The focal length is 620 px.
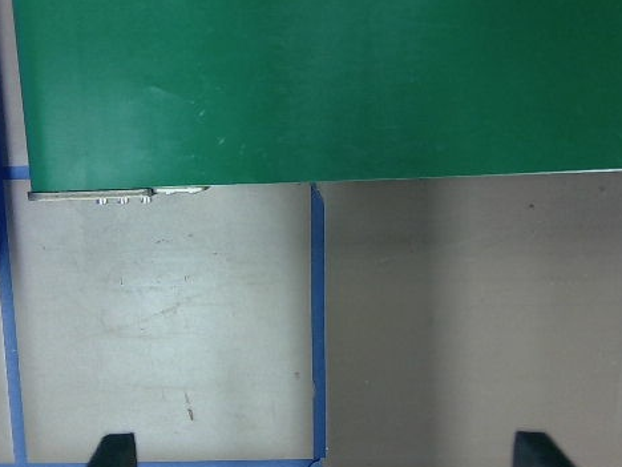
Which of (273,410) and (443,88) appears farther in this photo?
(273,410)

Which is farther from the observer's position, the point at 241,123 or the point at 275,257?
the point at 275,257

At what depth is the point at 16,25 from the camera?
1.203 ft

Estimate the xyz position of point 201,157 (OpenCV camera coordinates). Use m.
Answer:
(-0.069, -0.048, 0.384)

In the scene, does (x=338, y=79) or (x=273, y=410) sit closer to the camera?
(x=338, y=79)

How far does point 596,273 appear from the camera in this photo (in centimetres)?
48.1

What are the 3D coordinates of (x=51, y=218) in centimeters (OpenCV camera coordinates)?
(-19.6, -1.1, 45.6)

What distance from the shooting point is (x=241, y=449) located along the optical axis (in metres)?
0.493

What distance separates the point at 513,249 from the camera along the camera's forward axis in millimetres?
475

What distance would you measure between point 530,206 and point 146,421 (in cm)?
34.0

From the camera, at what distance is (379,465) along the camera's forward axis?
501mm

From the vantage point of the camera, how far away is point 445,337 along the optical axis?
48.5 centimetres

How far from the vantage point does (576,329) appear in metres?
0.488

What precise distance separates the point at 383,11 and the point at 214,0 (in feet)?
0.337

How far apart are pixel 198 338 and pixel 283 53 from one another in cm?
22.8

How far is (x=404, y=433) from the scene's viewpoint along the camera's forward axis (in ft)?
1.630

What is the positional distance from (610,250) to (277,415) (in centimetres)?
28.6

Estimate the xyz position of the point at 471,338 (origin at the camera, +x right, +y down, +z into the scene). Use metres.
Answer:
(0.124, 0.081, 0.486)

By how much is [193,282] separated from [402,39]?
0.232m

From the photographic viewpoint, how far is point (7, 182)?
45.0cm

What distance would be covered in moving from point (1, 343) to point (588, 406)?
46.3cm
